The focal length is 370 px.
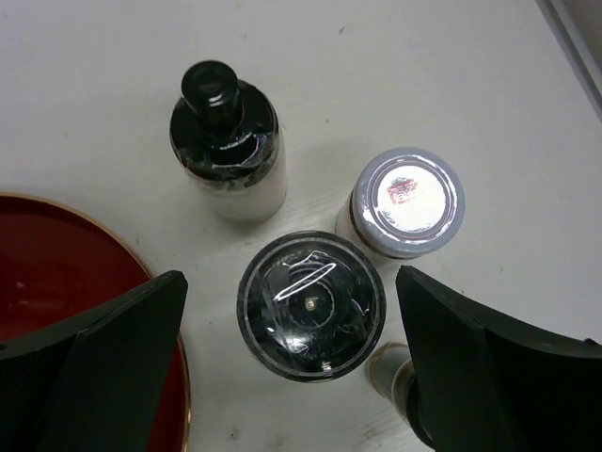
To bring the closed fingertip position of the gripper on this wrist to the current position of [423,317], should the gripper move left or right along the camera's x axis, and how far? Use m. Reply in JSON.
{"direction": "right", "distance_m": 0.043}

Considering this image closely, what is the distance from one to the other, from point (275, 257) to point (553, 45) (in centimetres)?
35.3

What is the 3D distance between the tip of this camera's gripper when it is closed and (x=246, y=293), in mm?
20

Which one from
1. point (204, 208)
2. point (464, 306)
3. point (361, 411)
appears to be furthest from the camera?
point (204, 208)

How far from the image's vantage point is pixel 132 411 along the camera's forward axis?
0.336ft

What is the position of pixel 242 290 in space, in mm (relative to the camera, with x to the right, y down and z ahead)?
(-25, 26, 156)

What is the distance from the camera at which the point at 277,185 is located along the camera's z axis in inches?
9.67

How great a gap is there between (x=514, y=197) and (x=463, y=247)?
6.3 cm

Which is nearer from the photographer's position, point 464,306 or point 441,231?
point 464,306

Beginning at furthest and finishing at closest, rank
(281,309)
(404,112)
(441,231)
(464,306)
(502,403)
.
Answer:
(404,112), (441,231), (281,309), (464,306), (502,403)

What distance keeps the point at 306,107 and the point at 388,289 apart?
166 millimetres

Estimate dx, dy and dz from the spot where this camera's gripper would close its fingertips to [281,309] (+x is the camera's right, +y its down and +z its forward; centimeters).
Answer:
(-0.4, 1.4, 0.3)

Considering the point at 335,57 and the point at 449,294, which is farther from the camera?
the point at 335,57

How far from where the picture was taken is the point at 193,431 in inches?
10.33

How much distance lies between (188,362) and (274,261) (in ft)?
0.524

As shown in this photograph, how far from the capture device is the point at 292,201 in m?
0.299

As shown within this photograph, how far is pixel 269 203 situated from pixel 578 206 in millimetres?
258

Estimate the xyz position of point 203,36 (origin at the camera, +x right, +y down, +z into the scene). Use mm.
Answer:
(-88, -171, 326)

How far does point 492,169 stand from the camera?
1.015 feet

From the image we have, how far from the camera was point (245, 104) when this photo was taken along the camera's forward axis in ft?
0.608

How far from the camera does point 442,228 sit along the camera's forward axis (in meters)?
0.200

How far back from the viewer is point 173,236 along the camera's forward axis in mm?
290

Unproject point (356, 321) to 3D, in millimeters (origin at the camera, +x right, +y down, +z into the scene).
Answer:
(22, 38, 152)

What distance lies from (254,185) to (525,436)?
6.69 inches

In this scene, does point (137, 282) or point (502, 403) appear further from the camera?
point (137, 282)

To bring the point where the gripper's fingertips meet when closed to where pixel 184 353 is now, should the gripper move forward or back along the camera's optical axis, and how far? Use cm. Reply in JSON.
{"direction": "forward", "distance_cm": 10.4}

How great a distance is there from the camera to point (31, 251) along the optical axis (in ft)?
0.921
